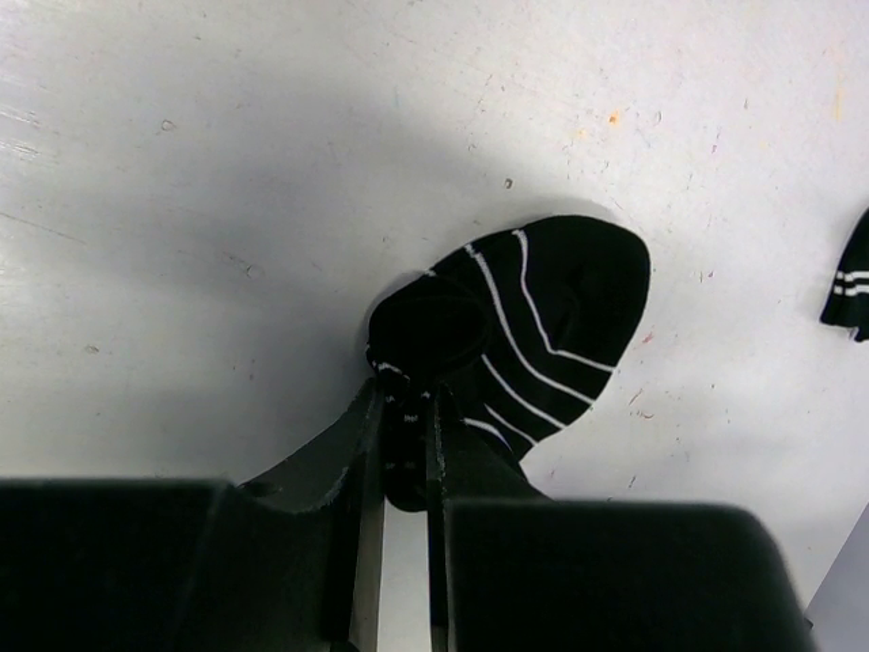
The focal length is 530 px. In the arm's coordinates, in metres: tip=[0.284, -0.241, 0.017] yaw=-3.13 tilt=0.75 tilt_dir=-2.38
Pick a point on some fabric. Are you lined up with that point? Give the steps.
Fabric: at (523, 319)
Going straight down, the gripper lands at: (411, 392)
Error right in the image ≈ 0.041 m
Error up in the image ≈ 0.014 m
Image right, in the arm's axes = (cos(yaw), sin(yaw)) = (cos(-3.13), sin(-3.13)) = (-1.000, -0.012)
Image up, in the arm's axes = (-sin(yaw), cos(yaw)) = (0.012, -1.000)
Move = error right × image right + error up × image up = 0.041 × (-1.000, -0.012) + 0.014 × (0.012, -1.000) = (-0.041, -0.014) m
Goal = tip + move = (0.284, -0.241) + (-0.041, -0.014) = (0.243, -0.255) m
Length of the move = √((-0.041)² + (-0.014)²) = 0.043 m
Lined up (within 0.02 m)? 0.043 ≥ 0.02, so no
